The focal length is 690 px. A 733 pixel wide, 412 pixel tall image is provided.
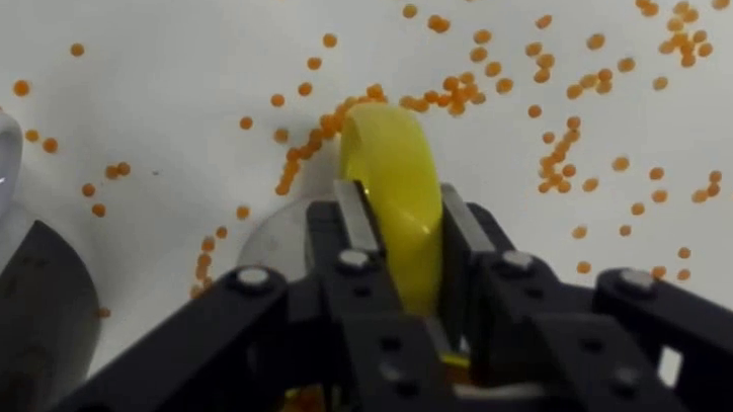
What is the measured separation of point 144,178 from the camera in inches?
8.67

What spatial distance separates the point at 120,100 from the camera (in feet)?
0.69

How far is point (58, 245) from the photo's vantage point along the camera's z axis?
214 millimetres

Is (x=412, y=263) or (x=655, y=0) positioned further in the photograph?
(x=655, y=0)

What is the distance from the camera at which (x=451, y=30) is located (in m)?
0.22

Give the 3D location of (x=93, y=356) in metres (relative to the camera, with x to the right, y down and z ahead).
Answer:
(-0.094, 0.052, 0.233)

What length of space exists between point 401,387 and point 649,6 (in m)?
0.18

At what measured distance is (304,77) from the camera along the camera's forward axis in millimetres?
218

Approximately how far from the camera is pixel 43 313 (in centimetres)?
18.7

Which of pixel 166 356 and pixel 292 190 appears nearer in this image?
pixel 166 356

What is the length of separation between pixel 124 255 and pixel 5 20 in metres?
0.09

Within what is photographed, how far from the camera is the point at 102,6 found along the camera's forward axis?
0.20m

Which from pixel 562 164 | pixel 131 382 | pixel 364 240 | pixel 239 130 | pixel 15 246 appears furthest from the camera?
pixel 562 164

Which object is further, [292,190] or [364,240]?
[292,190]

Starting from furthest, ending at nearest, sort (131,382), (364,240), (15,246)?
(15,246)
(364,240)
(131,382)

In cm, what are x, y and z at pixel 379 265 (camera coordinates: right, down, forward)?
(0.2, 1.0, 12.7)

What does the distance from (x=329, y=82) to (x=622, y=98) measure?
96 millimetres

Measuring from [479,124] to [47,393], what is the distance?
0.15 meters

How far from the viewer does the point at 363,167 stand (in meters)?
0.17

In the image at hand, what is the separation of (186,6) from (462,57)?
0.09 m

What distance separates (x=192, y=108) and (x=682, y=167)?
0.17 meters

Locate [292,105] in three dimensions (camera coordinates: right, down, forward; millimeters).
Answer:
(-24, -32, 220)

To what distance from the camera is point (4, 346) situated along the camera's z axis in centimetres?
16.2
